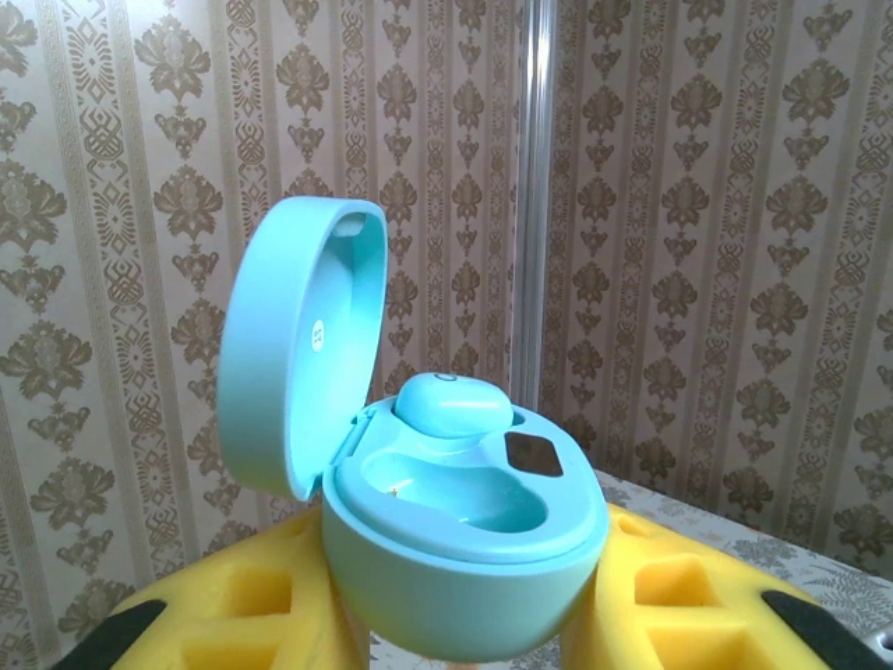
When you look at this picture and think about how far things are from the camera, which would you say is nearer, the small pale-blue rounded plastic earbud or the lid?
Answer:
lid
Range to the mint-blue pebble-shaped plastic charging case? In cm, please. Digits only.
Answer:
6.4
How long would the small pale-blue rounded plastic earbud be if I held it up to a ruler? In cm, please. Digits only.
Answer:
2.0
